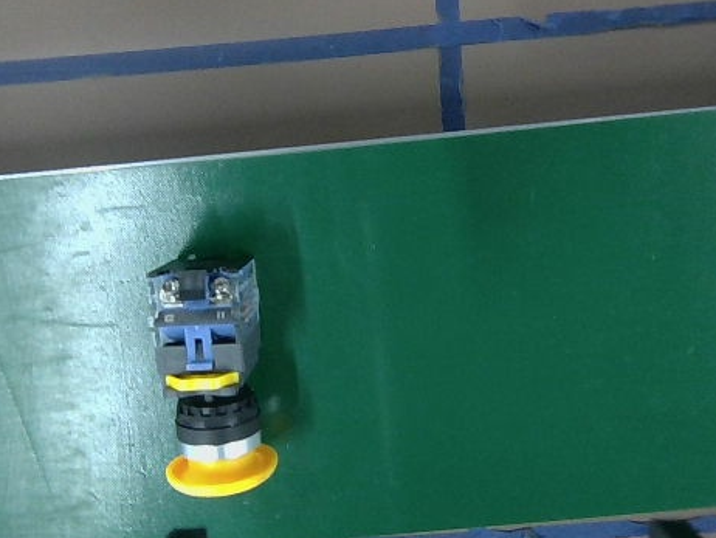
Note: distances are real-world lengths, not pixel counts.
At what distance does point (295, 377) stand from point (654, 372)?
13.4 cm

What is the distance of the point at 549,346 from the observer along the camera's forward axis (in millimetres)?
266

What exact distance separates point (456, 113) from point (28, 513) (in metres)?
0.240

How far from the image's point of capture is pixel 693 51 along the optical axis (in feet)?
1.020

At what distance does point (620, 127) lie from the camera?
9.93 inches

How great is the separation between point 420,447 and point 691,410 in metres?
0.102

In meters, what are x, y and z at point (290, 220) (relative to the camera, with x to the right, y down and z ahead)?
(-0.024, -0.017, 0.262)

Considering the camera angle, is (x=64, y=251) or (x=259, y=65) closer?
(x=64, y=251)

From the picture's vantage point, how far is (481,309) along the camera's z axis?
0.869ft

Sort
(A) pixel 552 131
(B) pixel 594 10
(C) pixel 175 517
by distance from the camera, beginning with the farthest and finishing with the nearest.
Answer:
1. (B) pixel 594 10
2. (C) pixel 175 517
3. (A) pixel 552 131

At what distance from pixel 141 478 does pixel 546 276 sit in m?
0.171

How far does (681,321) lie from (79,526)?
24.1 cm

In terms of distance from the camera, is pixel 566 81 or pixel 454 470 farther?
pixel 566 81

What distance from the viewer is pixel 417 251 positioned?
0.262m

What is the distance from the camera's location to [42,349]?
0.271 metres

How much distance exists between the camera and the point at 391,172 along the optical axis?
0.258 metres

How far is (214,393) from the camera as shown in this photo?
0.806 ft

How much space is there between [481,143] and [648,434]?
4.94 inches

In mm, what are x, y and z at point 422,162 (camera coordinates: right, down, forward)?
(23, -38, 257)

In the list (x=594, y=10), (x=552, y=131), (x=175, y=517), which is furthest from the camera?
(x=594, y=10)

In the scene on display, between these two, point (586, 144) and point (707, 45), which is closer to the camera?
point (586, 144)

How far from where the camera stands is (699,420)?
0.874 ft

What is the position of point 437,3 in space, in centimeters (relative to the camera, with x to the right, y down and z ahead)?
(3.4, -11.4, 31.1)
